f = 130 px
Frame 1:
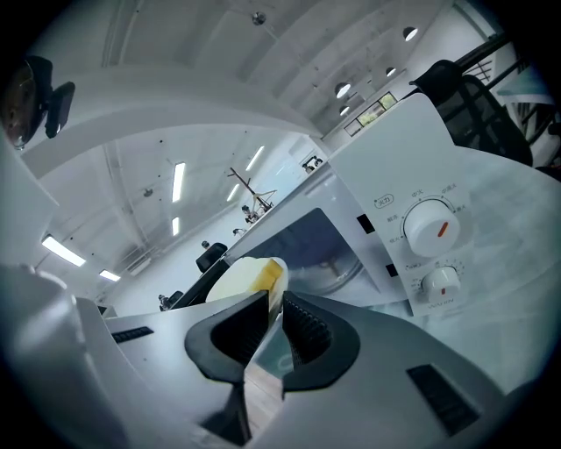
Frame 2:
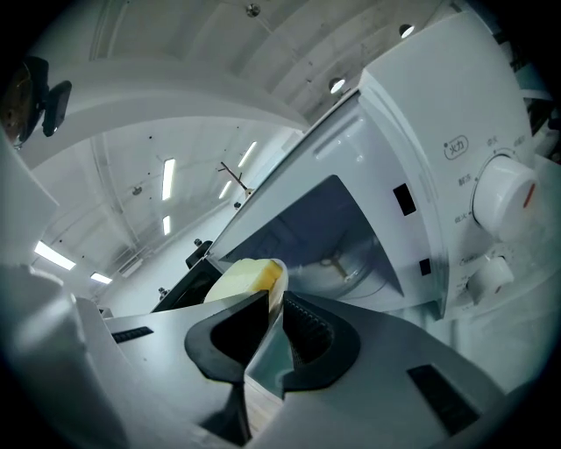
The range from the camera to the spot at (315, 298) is 0.09 m.
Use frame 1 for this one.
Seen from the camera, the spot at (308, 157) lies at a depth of 4.34 m.
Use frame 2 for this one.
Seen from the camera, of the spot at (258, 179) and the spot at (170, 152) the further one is the spot at (258, 179).
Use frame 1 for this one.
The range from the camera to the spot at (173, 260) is 3.77 m.
